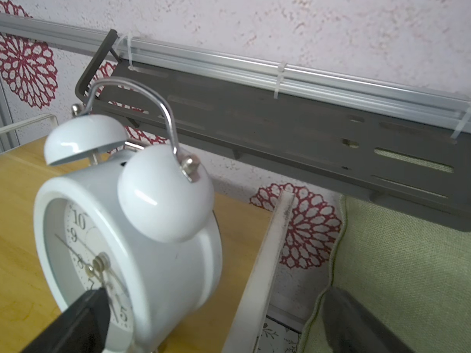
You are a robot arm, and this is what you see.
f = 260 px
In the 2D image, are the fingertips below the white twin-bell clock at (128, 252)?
Yep
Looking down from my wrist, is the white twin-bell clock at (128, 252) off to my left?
Yep
